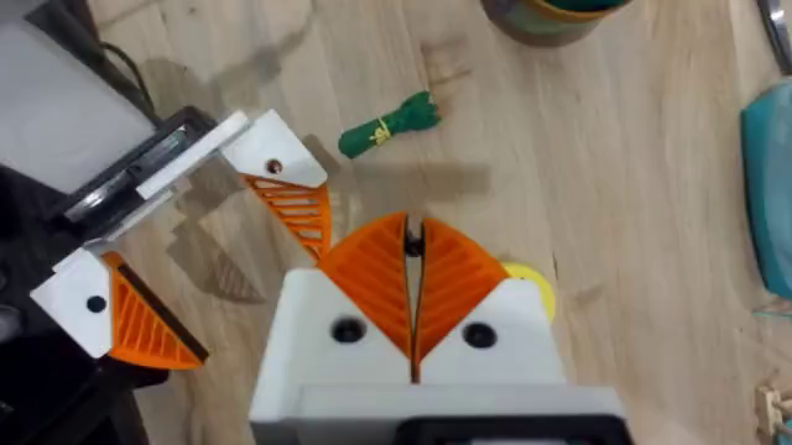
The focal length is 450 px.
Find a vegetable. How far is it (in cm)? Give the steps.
Position in the image: (390, 122)
Edge pixels: (341, 151), (436, 104)
Size in pixels = sqrt((436 - 341)^2 + (151 - 104)^2) = 106 px
Real size: about 10.1 cm
Depth = focal length * real size / size in pixels = 450 * 10.1 / 106 = 42.9 cm
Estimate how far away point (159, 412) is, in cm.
45.0
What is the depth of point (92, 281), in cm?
26.0
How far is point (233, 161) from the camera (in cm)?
26.8
